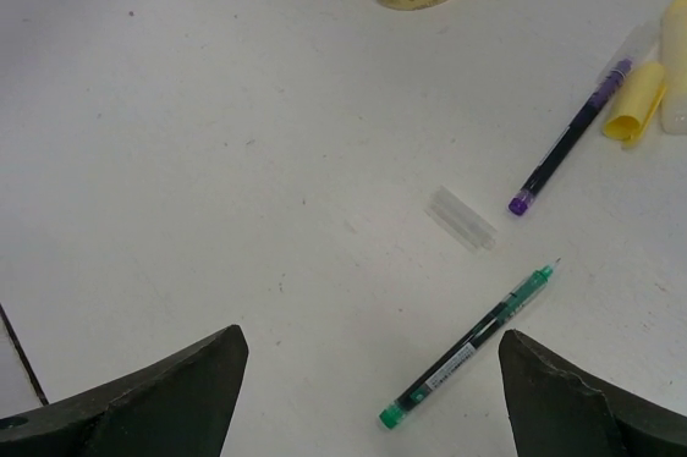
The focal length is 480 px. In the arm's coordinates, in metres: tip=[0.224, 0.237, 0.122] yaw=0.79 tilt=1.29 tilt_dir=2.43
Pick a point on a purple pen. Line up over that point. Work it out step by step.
Purple pen: at (642, 39)
Where the gripper would land: (422, 395)
Error right in the picture: about 0.137 m
Error up in the picture: about 0.206 m
Picture right, in the arm's axes = (cos(yaw), sin(yaw)) = (cos(0.79), sin(0.79)) = (0.704, 0.710)
Picture up, in the arm's axes = (-sin(yaw), cos(yaw)) = (-0.710, 0.704)
Move = error right * picture right + error up * picture up = 0.137 * (0.704, 0.710) + 0.206 * (-0.710, 0.704) = (-0.050, 0.242) m
Target = tip + move = (0.224, 0.237) + (-0.050, 0.242) = (0.174, 0.479) m
Length of the move = sqrt((-0.050)^2 + 0.242^2) = 0.247 m
Already lined up (within 0.02 m)? 0.247 >= 0.02, so no
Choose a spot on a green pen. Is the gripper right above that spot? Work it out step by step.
Green pen: at (522, 293)
Where the gripper would land: (422, 395)
Error right in the picture: about 0.053 m
Error up in the picture: about 0.049 m
Picture right, in the arm's axes = (cos(yaw), sin(yaw)) = (cos(0.79), sin(0.79)) = (0.704, 0.710)
Picture up, in the arm's axes = (-sin(yaw), cos(yaw)) = (-0.710, 0.704)
Move = error right * picture right + error up * picture up = 0.053 * (0.704, 0.710) + 0.049 * (-0.710, 0.704) = (0.003, 0.072) m
Target = tip + move = (0.224, 0.237) + (0.003, 0.072) = (0.227, 0.309) m
Length of the move = sqrt(0.003^2 + 0.072^2) = 0.072 m
Lined up (within 0.02 m)? 0.072 >= 0.02, so no
